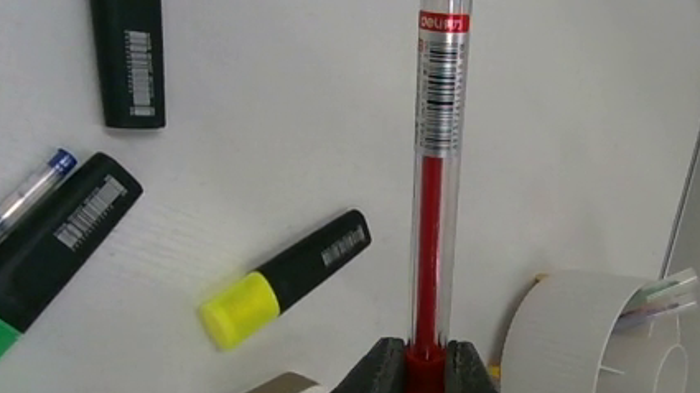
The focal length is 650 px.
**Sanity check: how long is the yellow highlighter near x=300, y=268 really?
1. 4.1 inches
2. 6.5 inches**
1

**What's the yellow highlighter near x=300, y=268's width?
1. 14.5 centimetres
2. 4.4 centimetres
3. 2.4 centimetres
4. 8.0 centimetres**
3

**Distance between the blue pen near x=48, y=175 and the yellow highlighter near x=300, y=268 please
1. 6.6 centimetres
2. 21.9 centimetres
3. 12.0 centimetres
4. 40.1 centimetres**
3

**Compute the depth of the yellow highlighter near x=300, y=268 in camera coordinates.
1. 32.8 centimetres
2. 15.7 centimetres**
1

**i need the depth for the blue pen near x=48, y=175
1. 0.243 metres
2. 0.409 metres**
1

